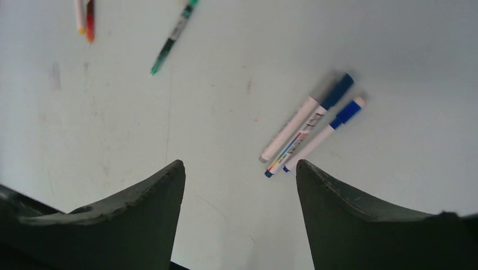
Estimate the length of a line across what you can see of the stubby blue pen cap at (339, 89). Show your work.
Real span ≈ 4.0 cm
Edges: (324, 108), (351, 76)
Span in pixels = √((351 - 324)² + (108 - 76)²) = 42 px
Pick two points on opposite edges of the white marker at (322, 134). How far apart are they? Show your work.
Real span ≈ 11.3 cm
Edges: (283, 169), (363, 99)
Span in pixels = √((363 - 283)² + (169 - 99)²) = 106 px
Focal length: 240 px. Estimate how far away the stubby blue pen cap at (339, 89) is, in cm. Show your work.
Distance from the camera = focal length · real span / span in pixels = 240 · 4.0 / 42 = 22.9 cm
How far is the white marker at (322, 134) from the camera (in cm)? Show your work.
Distance from the camera = focal length · real span / span in pixels = 240 · 11.3 / 106 = 25.6 cm
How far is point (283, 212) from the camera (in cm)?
29.0
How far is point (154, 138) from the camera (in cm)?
35.0
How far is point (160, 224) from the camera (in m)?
0.105
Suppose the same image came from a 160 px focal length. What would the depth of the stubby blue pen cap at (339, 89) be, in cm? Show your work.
Distance from the camera = focal length · real span / span in pixels = 160 · 4.0 / 42 = 15.2 cm
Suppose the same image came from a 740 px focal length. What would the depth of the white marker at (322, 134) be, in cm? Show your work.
Distance from the camera = focal length · real span / span in pixels = 740 · 11.3 / 106 = 78.9 cm
